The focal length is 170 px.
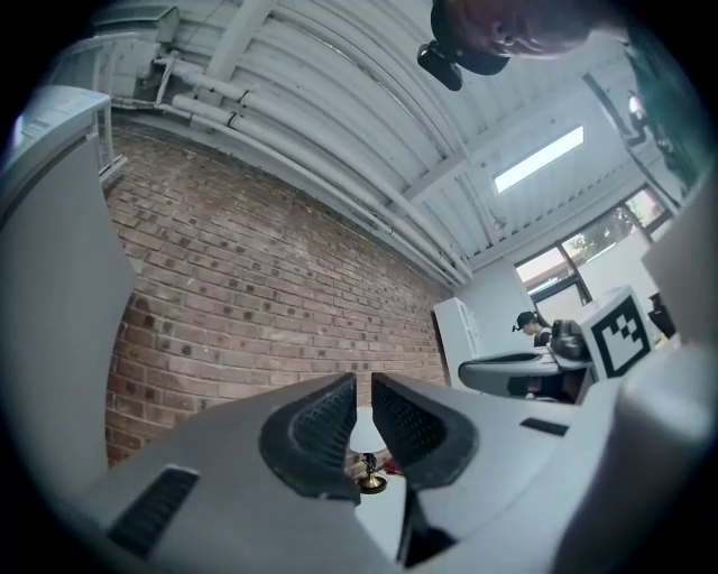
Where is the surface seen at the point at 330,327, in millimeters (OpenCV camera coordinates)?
(-168, 191, 847)

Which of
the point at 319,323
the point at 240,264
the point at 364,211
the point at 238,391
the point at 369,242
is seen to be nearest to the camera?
the point at 238,391

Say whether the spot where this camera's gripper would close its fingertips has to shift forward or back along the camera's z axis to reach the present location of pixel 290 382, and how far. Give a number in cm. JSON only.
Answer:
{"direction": "forward", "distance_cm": 49.0}

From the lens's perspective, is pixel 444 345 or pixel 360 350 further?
pixel 444 345

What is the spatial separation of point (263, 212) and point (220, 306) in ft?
1.94

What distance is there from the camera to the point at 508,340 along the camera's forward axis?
1.95 metres

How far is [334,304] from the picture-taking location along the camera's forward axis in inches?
36.70

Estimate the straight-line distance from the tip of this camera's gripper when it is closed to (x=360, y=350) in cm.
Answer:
85.8

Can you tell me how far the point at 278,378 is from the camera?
0.58 metres

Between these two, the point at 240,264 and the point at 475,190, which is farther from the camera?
the point at 475,190

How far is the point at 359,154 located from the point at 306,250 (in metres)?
1.04

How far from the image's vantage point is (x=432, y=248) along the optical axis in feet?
6.08

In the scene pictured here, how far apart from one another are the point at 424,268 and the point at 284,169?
6.410ft

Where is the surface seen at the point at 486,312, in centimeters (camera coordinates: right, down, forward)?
(193.6, 33.8, 231.5)

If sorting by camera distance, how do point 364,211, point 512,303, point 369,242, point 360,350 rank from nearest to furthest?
point 360,350, point 364,211, point 369,242, point 512,303

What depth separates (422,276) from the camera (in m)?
2.06

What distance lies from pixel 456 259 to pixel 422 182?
111.3cm

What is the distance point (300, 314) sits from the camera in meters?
0.76

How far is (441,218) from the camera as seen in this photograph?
6.340 feet

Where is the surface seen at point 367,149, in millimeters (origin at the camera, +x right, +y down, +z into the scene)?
(37, -1216, 1208)

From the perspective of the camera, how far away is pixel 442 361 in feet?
5.03

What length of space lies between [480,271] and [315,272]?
9.369 ft

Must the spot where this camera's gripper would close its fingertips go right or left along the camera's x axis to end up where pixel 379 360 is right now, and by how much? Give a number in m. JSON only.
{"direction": "right", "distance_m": 0.093}

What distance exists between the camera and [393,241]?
1747 mm

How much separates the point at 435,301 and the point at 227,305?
207.2cm

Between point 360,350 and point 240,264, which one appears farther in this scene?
point 360,350

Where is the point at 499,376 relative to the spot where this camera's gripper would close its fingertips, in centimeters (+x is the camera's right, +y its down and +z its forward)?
(11.9, 2.6, 1.2)
